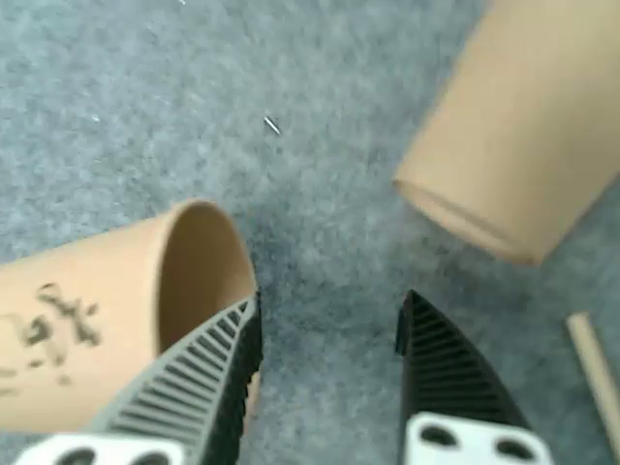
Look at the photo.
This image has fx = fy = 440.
**Question:** camera to the spot at pixel (263, 273) distance pls
**Answer:** Approximately 168 millimeters.

**Question:** What is the depth value of the paper cup at (88, 310)?
**Answer:** Its depth is about 103 millimeters.

**Question:** Please determine whether the spot at pixel (546, 367) is closer to the camera than the spot at pixel (127, 402). True or false?
**Answer:** False.

